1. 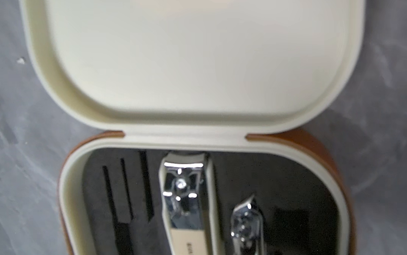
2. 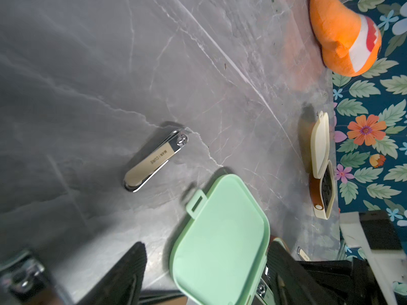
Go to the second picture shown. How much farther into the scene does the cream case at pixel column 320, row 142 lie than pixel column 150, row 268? The cream case at pixel column 320, row 142 sits 0.197 m further back.
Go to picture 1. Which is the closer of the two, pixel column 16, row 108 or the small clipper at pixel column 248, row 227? The small clipper at pixel column 248, row 227 is in front.
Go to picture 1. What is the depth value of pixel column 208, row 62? 0.091 m.
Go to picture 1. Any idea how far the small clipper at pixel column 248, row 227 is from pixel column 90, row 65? Roughly 0.083 m in a straight line.
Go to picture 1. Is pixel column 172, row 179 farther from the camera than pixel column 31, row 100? nope
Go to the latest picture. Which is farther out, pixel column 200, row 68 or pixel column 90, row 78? Pixel column 200, row 68 sits farther back.
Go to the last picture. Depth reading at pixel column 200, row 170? Depth: 0.157 m.
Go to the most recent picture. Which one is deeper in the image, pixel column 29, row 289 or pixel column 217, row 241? My answer is pixel column 217, row 241.
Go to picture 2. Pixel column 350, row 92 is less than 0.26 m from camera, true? nope
